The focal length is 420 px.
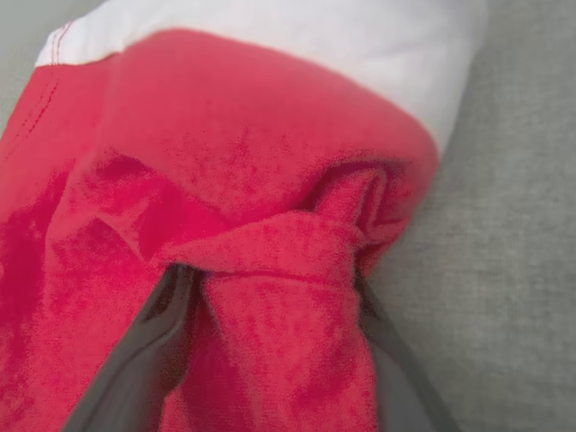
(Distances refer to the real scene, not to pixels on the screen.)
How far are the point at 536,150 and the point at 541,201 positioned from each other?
0.01 meters

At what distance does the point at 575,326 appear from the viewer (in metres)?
0.09

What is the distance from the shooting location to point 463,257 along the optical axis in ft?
0.34

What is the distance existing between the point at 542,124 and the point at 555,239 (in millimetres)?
29

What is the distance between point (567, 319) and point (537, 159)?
3.7 cm

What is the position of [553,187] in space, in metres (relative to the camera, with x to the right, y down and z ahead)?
(0.059, -0.006, 0.099)

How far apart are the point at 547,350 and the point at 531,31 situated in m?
0.08

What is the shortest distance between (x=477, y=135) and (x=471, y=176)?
1.2 cm

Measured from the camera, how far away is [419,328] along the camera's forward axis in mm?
102

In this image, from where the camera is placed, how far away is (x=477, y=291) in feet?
0.32

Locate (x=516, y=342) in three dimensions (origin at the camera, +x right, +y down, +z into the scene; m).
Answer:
(0.046, 0.026, 0.092)

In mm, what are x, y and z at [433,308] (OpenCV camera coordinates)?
(33, 21, 102)

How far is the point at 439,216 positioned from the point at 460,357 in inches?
1.29

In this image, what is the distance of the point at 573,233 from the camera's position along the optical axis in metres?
0.09

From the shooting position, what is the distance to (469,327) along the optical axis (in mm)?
97

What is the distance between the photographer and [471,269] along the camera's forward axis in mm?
101

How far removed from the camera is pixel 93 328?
11.8 centimetres

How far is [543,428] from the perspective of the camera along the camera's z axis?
8.5 cm
